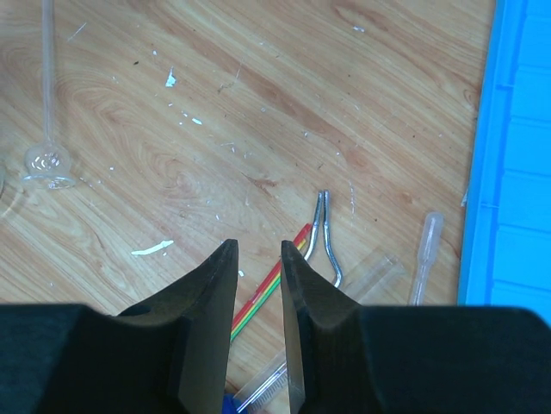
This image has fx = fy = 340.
The left-right offset of the small plastic pipette located at (427, 252) with respect to the end effector is 12.2 cm right.
